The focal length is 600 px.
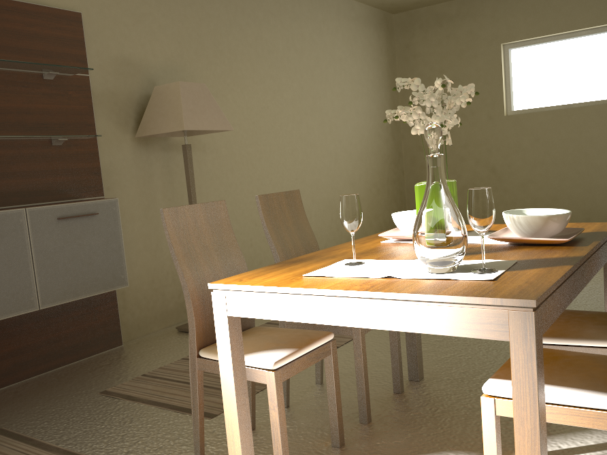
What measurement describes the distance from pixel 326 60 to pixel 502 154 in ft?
8.10

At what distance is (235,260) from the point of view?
2.53 m

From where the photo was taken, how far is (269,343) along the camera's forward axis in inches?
88.8

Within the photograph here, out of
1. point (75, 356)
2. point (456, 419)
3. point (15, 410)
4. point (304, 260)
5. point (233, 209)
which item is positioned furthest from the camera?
point (233, 209)

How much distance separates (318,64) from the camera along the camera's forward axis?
6379mm

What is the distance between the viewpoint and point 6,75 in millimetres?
3592

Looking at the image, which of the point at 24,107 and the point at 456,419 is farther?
the point at 24,107

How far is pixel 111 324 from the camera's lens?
164 inches

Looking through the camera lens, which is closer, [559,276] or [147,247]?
[559,276]

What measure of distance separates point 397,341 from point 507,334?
60.0 inches

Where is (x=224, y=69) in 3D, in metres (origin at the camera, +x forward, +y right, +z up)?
(5.20, -0.67, 1.36)

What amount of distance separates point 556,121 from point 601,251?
5302 millimetres

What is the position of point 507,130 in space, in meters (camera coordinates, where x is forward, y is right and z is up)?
(7.21, 2.45, 1.17)

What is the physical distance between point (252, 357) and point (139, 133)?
2.62m

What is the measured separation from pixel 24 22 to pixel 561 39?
18.6 ft

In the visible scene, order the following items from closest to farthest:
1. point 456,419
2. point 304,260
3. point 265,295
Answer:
point 265,295
point 304,260
point 456,419

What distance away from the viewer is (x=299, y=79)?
6093mm

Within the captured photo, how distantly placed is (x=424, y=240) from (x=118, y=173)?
122 inches

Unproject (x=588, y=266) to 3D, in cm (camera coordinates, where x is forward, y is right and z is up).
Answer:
(189, 91, -13)

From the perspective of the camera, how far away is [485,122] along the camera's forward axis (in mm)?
7345

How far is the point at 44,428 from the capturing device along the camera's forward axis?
2.89 m

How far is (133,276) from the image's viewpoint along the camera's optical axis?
436 centimetres
